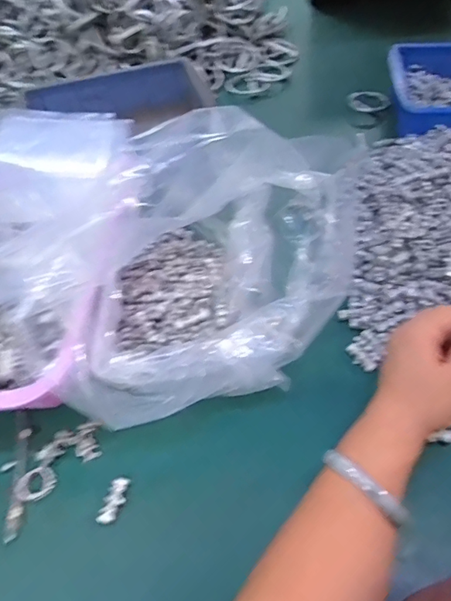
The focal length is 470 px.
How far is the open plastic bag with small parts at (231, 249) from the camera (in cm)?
44.0
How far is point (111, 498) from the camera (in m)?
0.358
